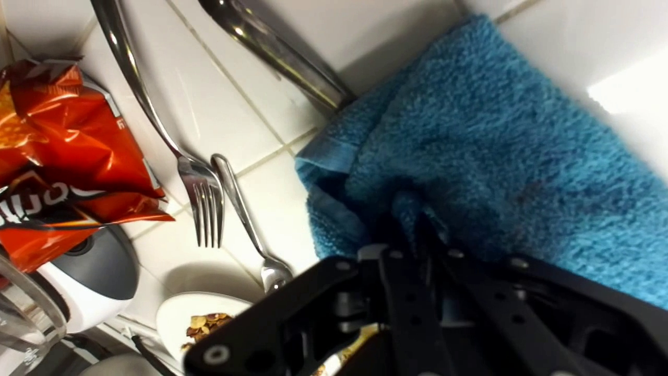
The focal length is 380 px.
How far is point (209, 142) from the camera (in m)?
0.23
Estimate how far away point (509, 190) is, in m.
0.15
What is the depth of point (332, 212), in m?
0.17
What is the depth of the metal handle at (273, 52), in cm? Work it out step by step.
Real size ≈ 1.3 cm
Endpoints: (266, 62), (283, 40)
Apparent size = √((283 − 266)² + (62 − 40)²) = 28 px
Depth = focal length × real size ÷ apparent size = 380 × 1.3 ÷ 28 = 17.6 cm
